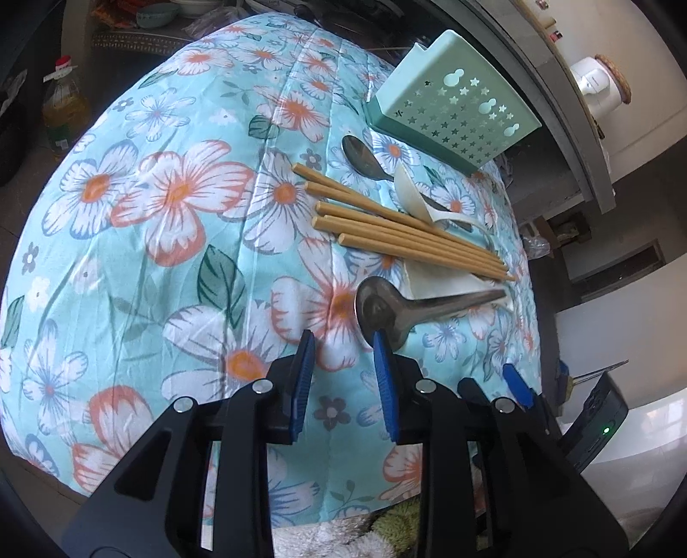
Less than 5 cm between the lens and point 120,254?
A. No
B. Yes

A. No

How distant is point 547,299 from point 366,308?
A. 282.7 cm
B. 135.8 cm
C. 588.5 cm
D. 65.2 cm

A. 282.7 cm

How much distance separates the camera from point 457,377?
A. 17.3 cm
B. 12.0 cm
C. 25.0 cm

A. 17.3 cm

